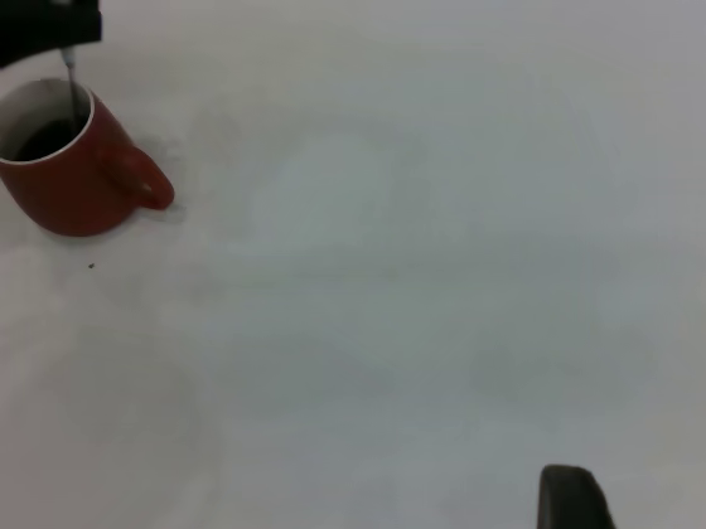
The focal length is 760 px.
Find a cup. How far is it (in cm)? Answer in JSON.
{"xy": [77, 175], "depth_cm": 53.3}
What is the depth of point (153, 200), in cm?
57.9
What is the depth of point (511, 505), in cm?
46.9
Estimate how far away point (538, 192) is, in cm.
58.0
